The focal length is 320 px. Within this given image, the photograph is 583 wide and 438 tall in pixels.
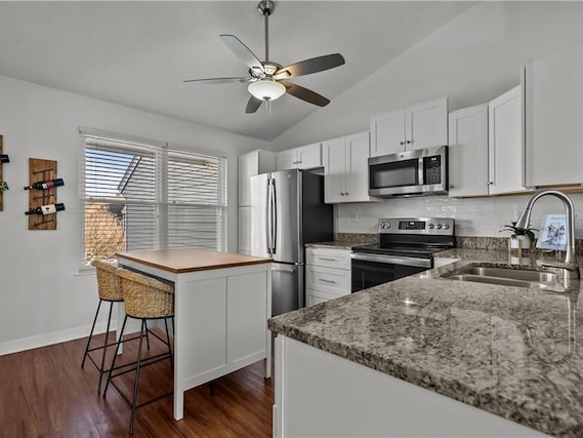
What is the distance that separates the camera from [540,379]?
514mm

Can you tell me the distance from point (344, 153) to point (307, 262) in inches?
53.4

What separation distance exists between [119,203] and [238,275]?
206 centimetres

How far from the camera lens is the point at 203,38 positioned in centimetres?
280

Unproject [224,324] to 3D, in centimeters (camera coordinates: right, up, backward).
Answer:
(-47, -74, -222)

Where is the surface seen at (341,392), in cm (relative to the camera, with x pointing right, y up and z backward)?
(11, -37, -68)

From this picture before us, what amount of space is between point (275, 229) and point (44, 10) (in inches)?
110

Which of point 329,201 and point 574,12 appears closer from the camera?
point 574,12

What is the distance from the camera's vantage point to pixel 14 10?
7.23ft

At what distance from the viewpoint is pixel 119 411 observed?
1957 millimetres

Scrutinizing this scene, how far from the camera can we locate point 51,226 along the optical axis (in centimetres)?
302

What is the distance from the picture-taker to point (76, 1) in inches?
88.0

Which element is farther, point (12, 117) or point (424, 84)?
point (424, 84)

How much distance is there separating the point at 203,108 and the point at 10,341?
3060mm

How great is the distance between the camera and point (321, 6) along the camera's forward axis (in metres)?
2.74

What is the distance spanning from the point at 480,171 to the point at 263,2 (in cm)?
230

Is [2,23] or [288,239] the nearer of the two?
[2,23]

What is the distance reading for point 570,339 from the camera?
0.69 meters

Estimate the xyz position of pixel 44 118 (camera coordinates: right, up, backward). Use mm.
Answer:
(-2399, 974, -2993)

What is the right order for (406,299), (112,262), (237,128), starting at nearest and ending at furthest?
(406,299) < (112,262) < (237,128)

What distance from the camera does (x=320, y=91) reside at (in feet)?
13.1

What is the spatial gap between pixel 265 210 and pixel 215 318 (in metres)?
1.98

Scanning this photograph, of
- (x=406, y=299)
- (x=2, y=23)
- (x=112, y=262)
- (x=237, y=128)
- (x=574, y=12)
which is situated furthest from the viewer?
(x=237, y=128)
